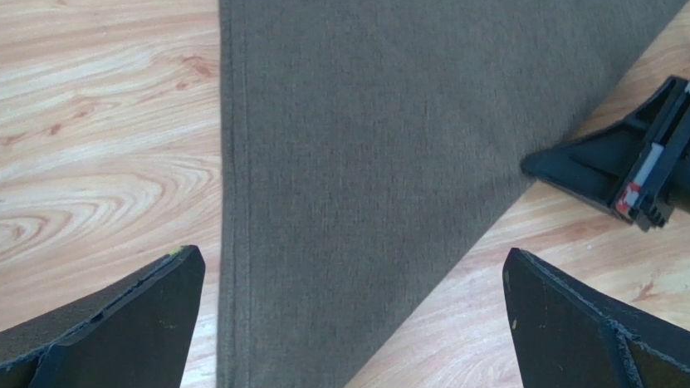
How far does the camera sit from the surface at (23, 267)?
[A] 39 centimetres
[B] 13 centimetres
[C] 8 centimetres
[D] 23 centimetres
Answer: A
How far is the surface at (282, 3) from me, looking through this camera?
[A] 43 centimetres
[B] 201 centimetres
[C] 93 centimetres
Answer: A
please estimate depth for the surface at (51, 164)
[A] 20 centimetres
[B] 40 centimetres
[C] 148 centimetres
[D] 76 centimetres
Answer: B
